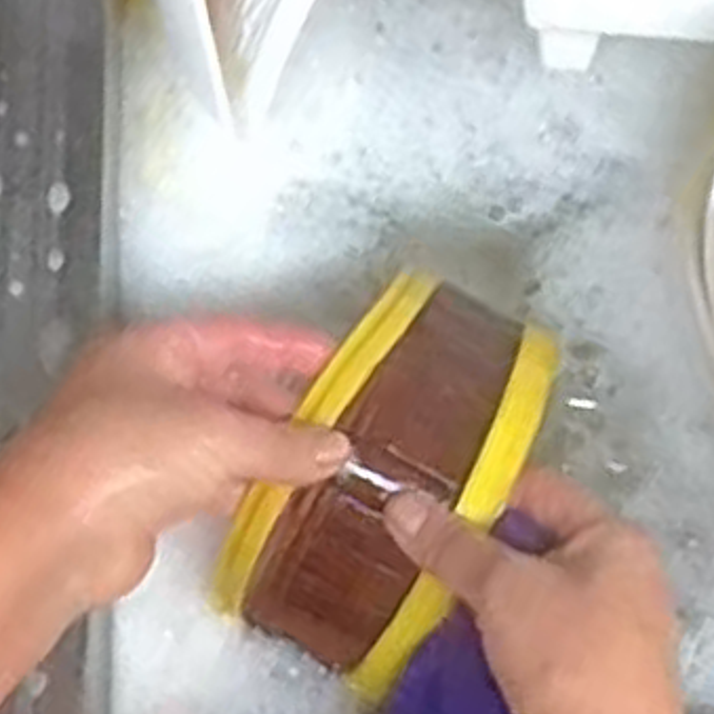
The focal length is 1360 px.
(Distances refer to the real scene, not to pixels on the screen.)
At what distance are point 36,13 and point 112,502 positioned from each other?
245 mm

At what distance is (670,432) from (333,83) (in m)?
0.217

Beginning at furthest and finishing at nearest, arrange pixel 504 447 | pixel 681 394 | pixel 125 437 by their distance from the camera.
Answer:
pixel 681 394, pixel 504 447, pixel 125 437

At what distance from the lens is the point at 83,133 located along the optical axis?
55.2 cm

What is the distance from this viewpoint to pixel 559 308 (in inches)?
23.01

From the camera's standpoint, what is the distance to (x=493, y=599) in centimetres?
43.7

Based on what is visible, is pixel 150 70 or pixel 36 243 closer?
pixel 36 243

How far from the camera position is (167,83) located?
607mm

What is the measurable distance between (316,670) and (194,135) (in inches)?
9.27

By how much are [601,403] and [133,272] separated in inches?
7.99

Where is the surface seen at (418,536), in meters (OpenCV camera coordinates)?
(0.021, 0.061, 0.479)

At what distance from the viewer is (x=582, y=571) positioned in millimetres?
443

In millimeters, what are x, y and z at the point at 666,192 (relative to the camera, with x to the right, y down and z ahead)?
(135, -72, 586)

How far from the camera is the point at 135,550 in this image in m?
0.437

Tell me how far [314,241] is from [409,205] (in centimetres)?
4.6

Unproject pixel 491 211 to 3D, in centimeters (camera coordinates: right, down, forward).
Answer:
(6.0, -6.5, 59.9)

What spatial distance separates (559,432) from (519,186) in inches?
4.40

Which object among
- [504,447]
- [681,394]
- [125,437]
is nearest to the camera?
[125,437]

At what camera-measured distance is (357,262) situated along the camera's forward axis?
0.596m

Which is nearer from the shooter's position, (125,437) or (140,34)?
(125,437)

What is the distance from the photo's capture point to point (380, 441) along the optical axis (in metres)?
0.484

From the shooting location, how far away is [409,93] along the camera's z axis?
2.028ft
